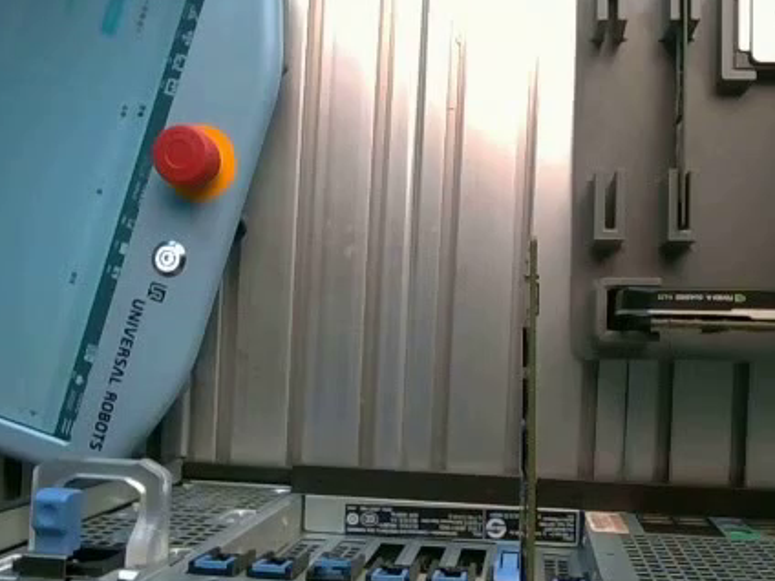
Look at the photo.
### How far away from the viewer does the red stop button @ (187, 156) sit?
The camera is 336 mm from the red stop button @ (187, 156).

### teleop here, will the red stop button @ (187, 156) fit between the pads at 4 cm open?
yep

